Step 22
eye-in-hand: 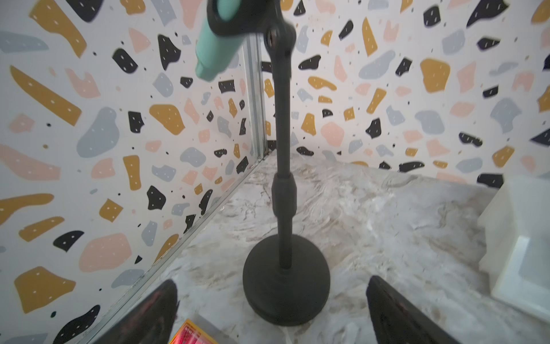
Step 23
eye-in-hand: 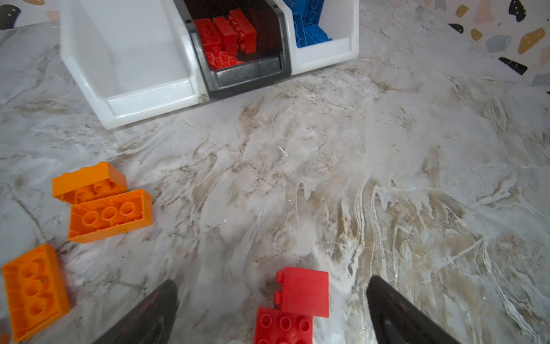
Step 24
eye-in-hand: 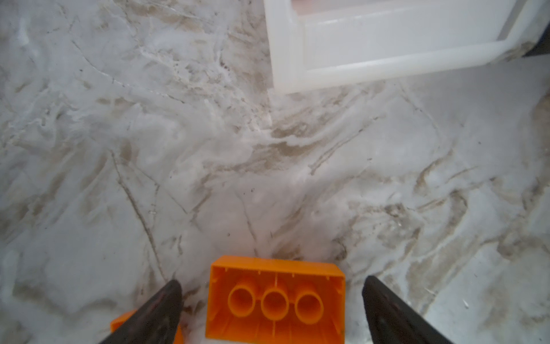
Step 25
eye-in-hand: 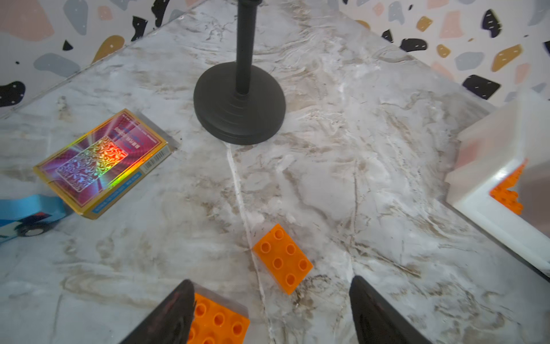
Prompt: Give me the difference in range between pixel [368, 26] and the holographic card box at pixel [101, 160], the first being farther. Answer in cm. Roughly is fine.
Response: I'd say 23 centimeters.

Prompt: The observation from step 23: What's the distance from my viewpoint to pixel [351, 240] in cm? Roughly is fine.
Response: Somewhere near 21 centimeters.

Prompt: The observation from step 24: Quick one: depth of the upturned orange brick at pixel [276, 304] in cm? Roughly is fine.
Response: Roughly 9 centimeters from the viewpoint.

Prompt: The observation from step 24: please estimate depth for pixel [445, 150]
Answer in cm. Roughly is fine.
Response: Somewhere near 12 centimeters.

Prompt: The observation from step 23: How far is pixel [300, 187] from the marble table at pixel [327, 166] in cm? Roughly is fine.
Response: Around 5 centimeters, point to point.

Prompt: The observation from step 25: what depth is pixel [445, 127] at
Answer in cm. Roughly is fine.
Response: Roughly 31 centimeters from the viewpoint.

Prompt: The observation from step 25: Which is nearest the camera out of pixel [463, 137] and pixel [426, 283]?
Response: Pixel [426, 283] is nearer.

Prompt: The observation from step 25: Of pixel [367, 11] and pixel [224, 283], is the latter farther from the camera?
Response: No

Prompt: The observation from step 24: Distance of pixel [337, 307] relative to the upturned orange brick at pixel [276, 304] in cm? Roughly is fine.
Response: Roughly 3 centimeters in a straight line.

